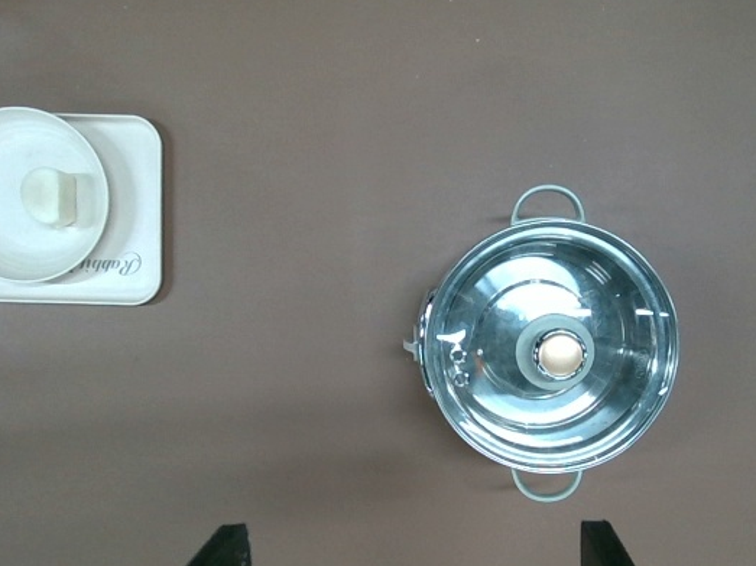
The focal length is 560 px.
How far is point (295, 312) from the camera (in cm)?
66.2
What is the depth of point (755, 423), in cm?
65.9
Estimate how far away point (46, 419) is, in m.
0.673
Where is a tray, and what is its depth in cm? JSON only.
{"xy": [133, 197], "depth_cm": 65.5}
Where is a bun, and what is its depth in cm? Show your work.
Position in the image: (52, 197)
Edges: (48, 168), (48, 224)
Apparent size = 224 - 168 = 56 px
Actual size: about 6.3 cm
Depth = focal length * actual size / apparent size = 560 * 6.3 / 56 = 63.0 cm
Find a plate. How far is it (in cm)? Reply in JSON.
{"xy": [16, 240], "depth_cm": 65.8}
